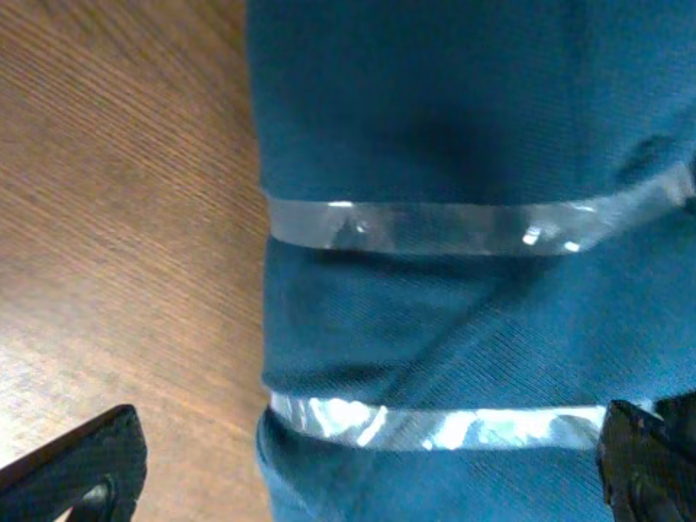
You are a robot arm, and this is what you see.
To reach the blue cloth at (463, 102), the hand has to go right.
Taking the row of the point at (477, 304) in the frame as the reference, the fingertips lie below it.
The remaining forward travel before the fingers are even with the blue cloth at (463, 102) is 37 millimeters.
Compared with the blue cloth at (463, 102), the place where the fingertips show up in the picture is lower.
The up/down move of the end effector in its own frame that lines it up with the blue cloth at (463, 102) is 58 millimeters up.
